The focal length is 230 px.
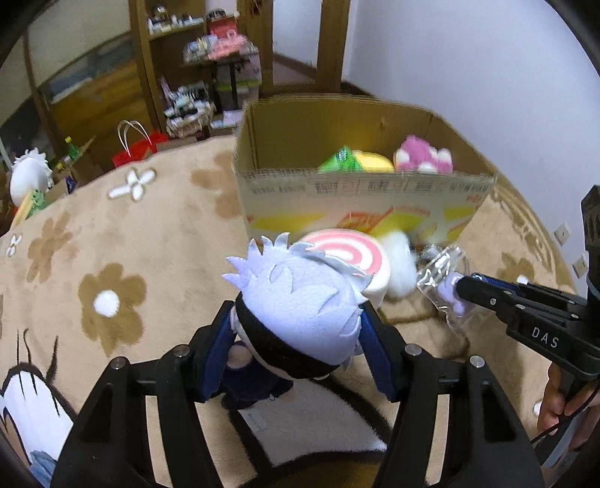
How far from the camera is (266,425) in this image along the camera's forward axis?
0.462 feet

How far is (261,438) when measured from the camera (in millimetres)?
134

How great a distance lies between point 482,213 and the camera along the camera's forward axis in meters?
0.277

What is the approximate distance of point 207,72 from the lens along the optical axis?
1054 millimetres

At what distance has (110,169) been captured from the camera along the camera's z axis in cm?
101.6

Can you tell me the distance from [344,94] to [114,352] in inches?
91.60

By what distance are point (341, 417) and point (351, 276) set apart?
13.5cm

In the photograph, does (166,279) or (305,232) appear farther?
(166,279)

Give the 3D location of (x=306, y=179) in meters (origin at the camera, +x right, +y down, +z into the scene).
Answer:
(0.006, -0.042, 0.144)

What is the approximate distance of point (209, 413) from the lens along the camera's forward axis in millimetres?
143

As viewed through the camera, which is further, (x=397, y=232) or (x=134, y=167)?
(x=134, y=167)

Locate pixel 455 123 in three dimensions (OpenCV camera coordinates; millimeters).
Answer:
(932, -718, 985)

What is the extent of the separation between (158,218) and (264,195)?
0.194m

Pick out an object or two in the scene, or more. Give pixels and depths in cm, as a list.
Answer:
- cardboard box (360,188): 15.5 cm
- pink plush (422,155): 23.1 cm
- plush doll (300,300): 9.2 cm
- red paper bag (135,150): 64.0 cm

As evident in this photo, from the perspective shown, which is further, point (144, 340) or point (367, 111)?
point (367, 111)

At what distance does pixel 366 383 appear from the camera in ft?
0.543

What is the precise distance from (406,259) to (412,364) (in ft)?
0.423

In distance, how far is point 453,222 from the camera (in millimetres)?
204
